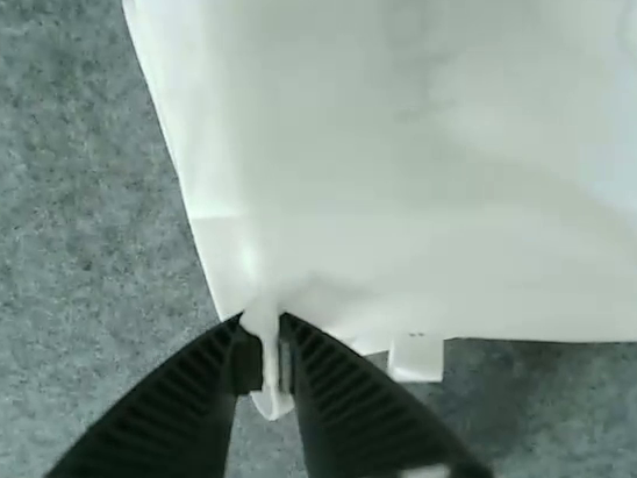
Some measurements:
[INFO] point 131,157 depth (from camera): 164 millimetres
[INFO] sensor-to-point 398,150 distance: 160 millimetres
[INFO] point 42,394 distance from lens: 203 millimetres
[INFO] measured depth of point 11,370: 196 millimetres
[INFO] depth at point 296,73: 157 millimetres
[INFO] measured distance point 222,183 to point 470,323: 97 millimetres
[INFO] estimated depth of point 222,183: 162 millimetres
[INFO] point 470,323 range from camera: 183 millimetres
